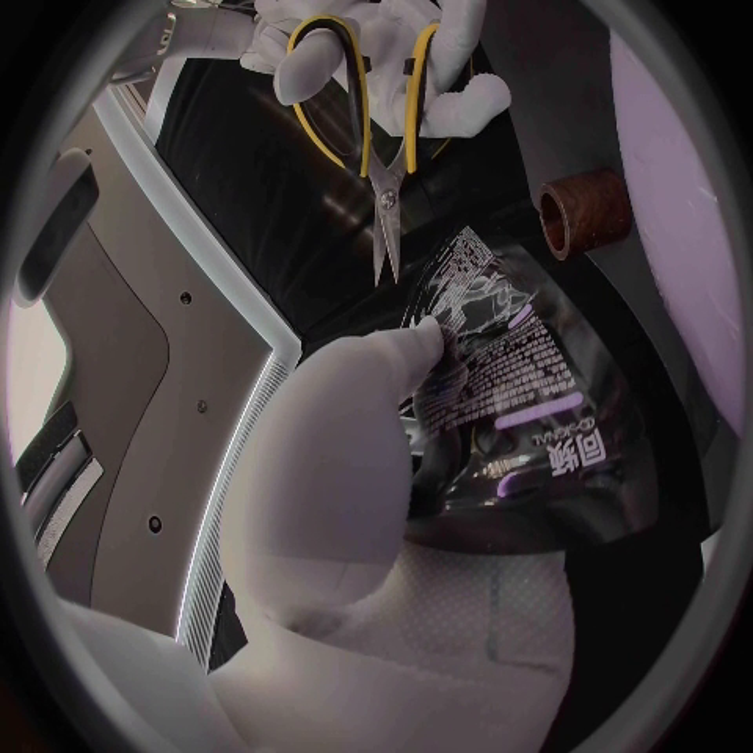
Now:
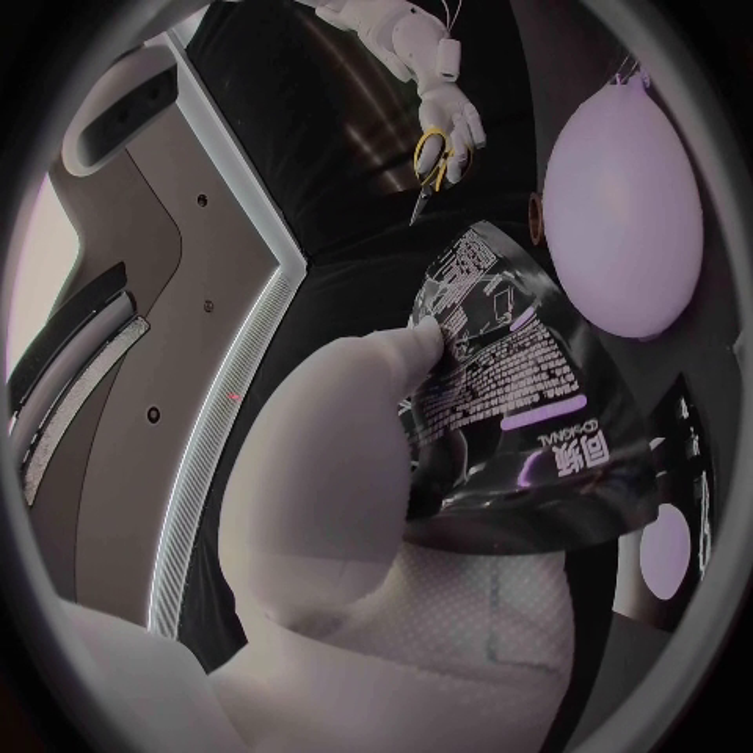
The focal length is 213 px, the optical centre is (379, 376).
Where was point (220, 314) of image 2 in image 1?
[214, 412]
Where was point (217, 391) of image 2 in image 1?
[220, 492]
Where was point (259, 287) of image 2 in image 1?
[254, 378]
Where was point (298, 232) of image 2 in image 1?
[289, 313]
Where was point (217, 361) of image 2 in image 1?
[217, 462]
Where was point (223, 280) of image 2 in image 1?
[215, 376]
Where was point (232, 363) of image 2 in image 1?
[234, 461]
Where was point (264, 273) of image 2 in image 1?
[257, 361]
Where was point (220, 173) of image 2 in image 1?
[201, 266]
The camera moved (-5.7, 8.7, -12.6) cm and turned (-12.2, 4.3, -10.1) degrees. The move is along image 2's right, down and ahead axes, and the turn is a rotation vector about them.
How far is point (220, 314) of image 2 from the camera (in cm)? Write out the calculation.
Same point in image 1: (214, 412)
Lens distortion: too large to triangulate
Estimated depth ≈ 108.9 cm
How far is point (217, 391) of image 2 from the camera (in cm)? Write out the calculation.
Same point in image 1: (220, 492)
Lens distortion: too large to triangulate
Estimated depth ≈ 110.5 cm
